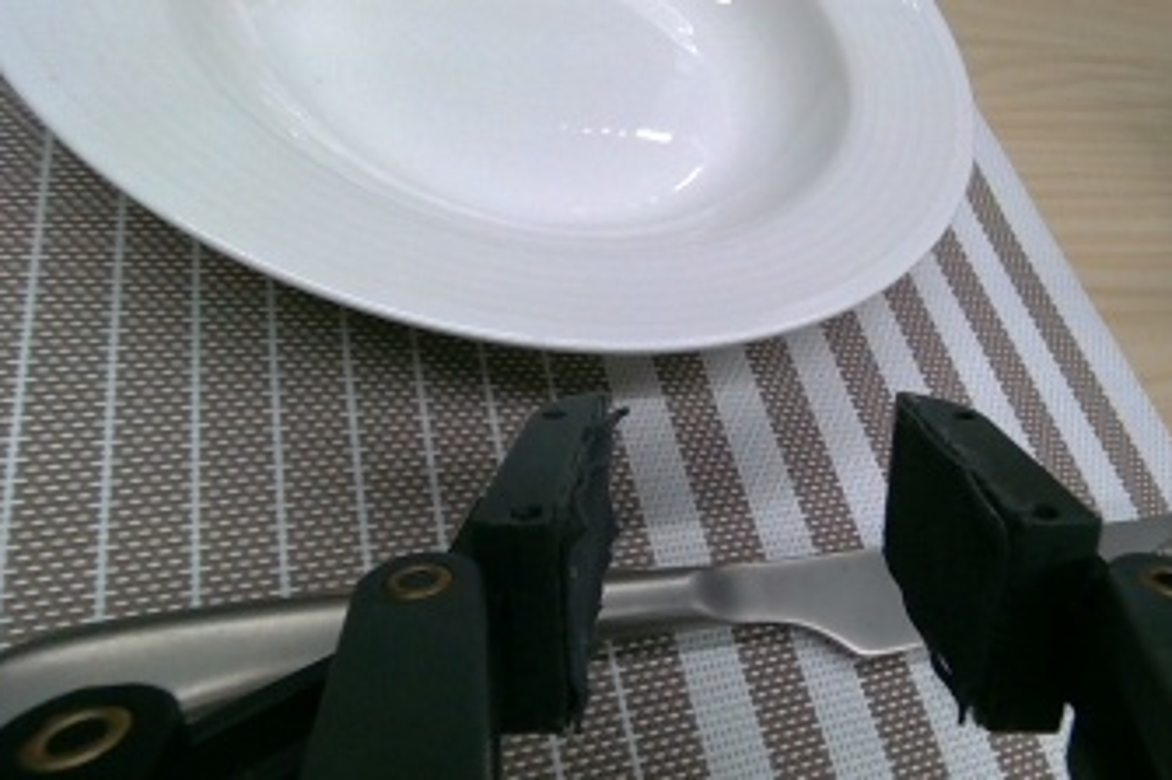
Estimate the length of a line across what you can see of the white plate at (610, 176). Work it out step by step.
Physical size ≈ 16.1 cm
Edges: (106, 176), (967, 176)
Size in the image = 967 - 106 = 861 px
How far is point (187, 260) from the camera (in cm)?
14.6
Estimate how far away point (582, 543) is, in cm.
8.3
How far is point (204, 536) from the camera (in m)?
0.123
